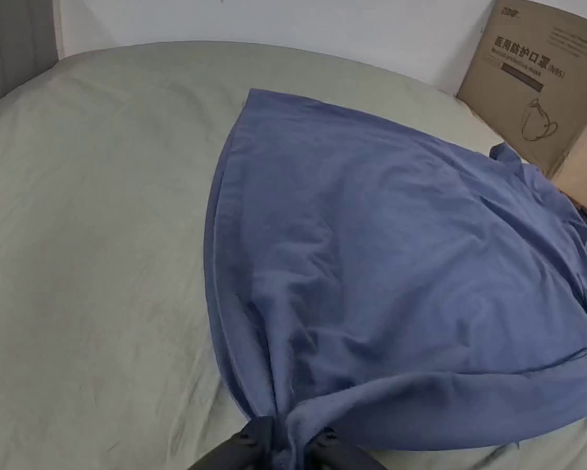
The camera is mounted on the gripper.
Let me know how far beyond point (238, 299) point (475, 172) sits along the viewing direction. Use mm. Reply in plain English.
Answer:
Around 177 mm deeper.
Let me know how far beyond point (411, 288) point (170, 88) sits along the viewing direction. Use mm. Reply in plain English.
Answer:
Around 245 mm deeper.
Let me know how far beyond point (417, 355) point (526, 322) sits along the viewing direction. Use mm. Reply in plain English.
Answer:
Around 36 mm deeper.
